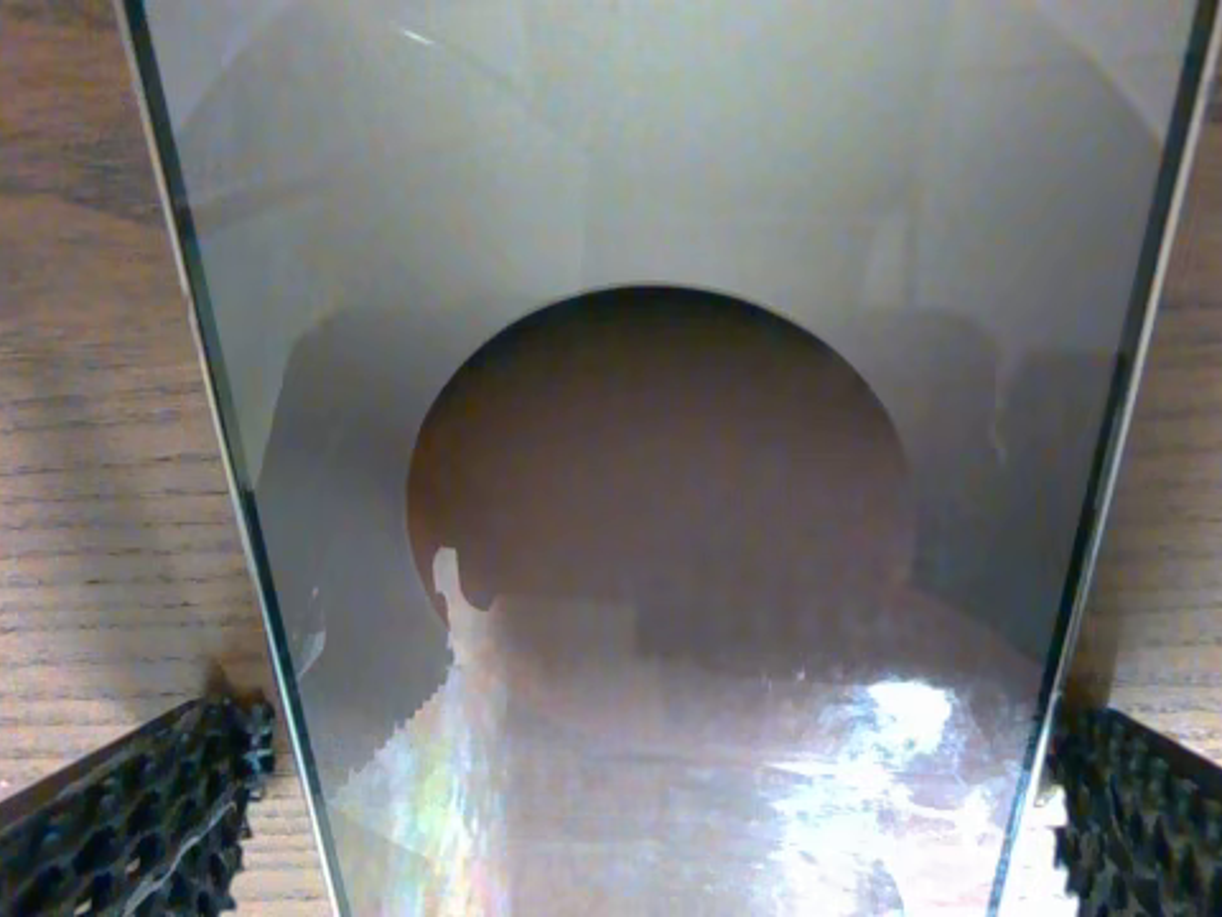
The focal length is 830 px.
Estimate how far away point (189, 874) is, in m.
0.083
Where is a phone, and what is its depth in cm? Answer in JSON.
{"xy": [673, 278], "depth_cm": 7.2}
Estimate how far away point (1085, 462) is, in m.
0.079
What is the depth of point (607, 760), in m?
0.094
